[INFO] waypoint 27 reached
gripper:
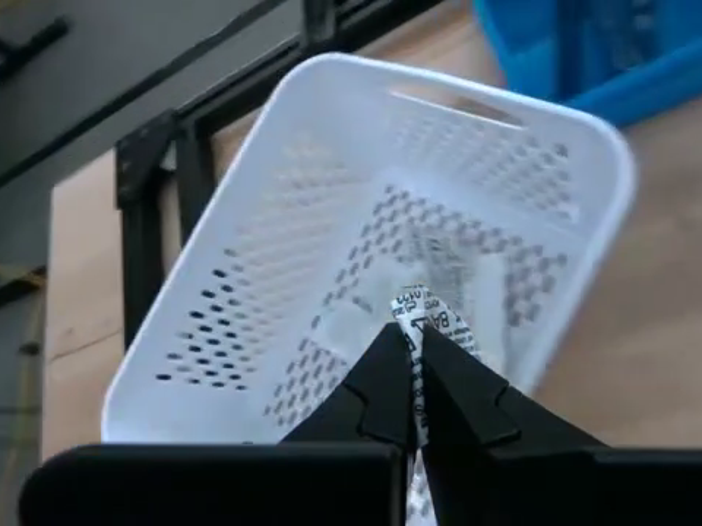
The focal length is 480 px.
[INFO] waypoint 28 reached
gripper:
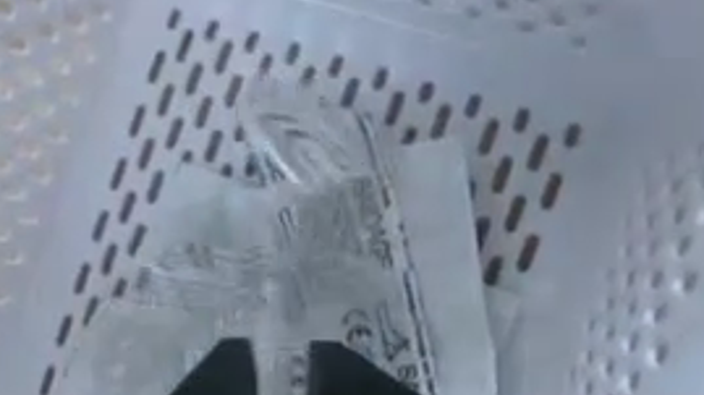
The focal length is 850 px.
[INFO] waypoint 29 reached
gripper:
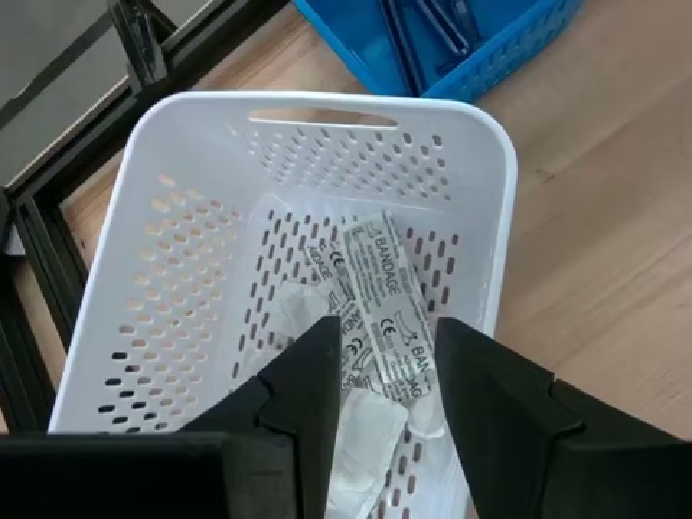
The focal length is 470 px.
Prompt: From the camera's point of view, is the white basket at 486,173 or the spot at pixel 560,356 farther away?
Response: The spot at pixel 560,356

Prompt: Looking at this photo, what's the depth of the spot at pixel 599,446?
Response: 0.050 meters

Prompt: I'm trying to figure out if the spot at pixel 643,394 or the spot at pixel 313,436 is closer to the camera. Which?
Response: The spot at pixel 313,436

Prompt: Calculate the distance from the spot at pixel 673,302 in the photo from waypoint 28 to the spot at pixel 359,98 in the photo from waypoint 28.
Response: 0.094 meters

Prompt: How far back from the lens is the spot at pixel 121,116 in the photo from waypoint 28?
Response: 0.214 meters

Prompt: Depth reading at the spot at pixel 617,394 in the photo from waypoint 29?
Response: 0.193 meters

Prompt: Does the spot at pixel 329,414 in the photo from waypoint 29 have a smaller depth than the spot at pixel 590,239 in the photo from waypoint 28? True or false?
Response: True

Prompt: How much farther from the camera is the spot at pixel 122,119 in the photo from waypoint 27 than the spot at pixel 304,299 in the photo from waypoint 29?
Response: 1.747 meters

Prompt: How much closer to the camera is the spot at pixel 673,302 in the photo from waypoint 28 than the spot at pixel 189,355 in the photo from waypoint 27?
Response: 0.092 meters

